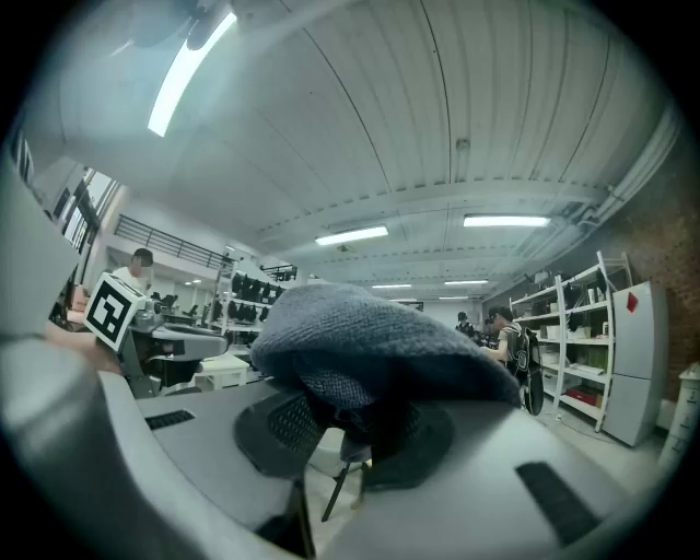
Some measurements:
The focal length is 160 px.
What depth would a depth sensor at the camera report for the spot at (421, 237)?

3.03 m.

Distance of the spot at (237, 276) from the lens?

2.26 m.

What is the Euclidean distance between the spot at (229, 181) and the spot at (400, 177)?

2.31 m.

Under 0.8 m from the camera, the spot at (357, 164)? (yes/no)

No.

